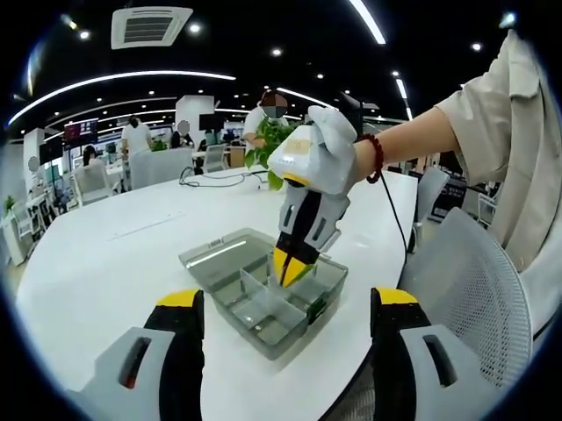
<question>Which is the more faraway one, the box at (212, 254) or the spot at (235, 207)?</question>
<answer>The spot at (235, 207) lies farther out.</answer>
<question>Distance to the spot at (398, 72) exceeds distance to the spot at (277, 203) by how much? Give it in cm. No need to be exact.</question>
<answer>Something like 214 centimeters.</answer>
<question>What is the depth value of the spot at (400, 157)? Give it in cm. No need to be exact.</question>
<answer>Approximately 19 centimeters.</answer>
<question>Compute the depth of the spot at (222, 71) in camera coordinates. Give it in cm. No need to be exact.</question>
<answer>That's 339 centimeters.</answer>
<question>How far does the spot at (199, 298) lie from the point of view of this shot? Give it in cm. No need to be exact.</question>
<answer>Estimated at 10 centimeters.</answer>
